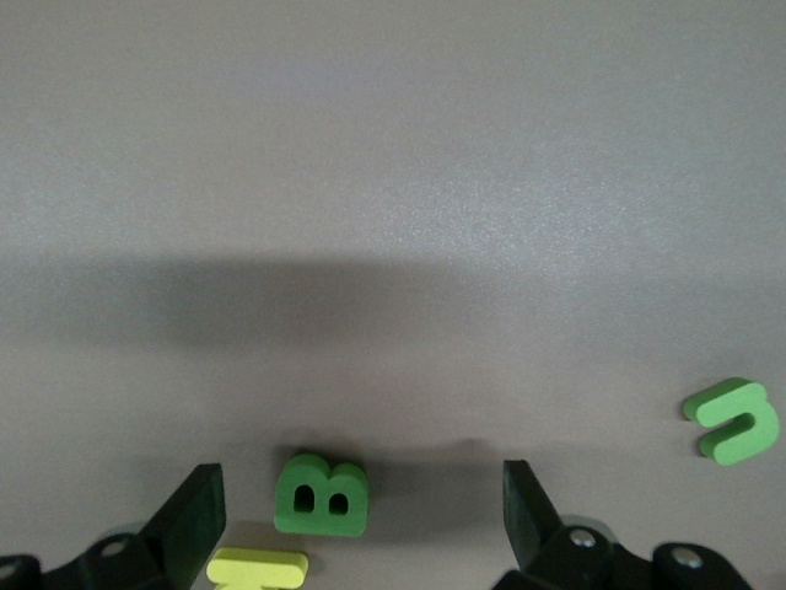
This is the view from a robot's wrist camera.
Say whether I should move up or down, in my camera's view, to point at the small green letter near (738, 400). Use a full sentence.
In image space, the end effector points at the small green letter near (738, 400) after moving up.

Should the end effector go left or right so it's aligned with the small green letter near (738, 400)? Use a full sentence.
The small green letter near (738, 400) lies to the gripper's right.

